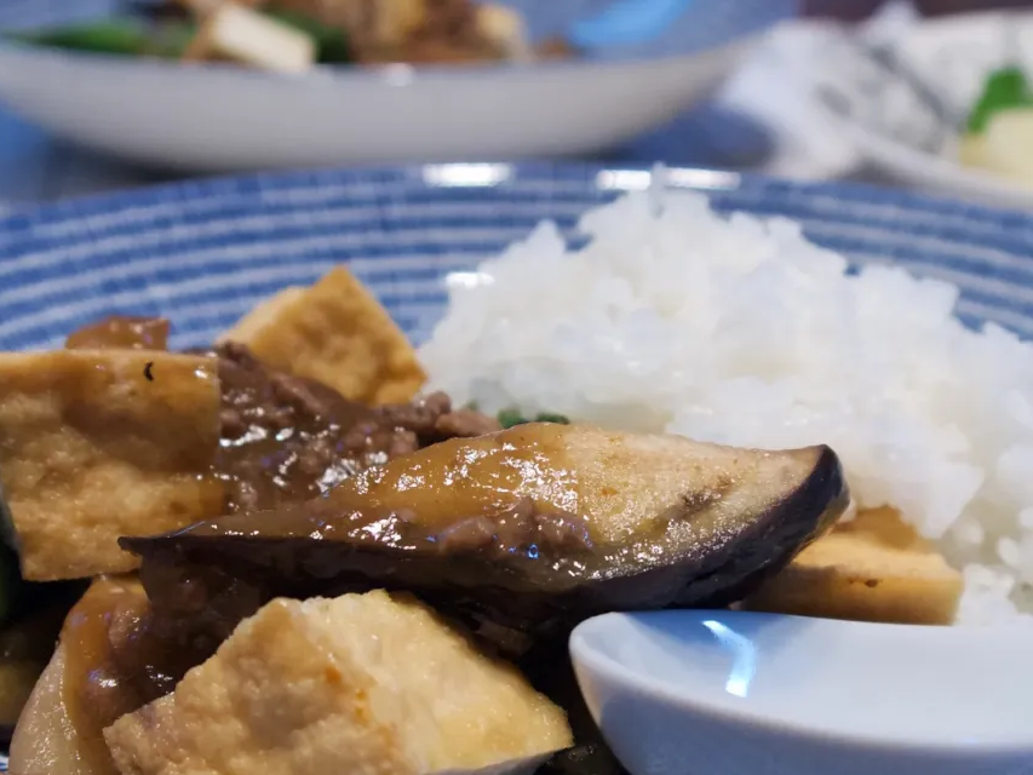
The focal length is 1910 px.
**Question:** Tell me the width of the eggplant slice seen at x=515, y=532 in the real world. Give it in centimeters.
**Answer:** 2.7cm

**Question:** Which has the larger depth value, the blurred green vegetable seen at x=113, y=38 or the fried tofu cube seen at x=326, y=718?
**Answer:** the blurred green vegetable

**Question:** Which one is more in the foreground, the eggplant slice seen at x=515, y=532 or the blue and white striped plate seen at x=368, y=109?
**Answer:** the eggplant slice

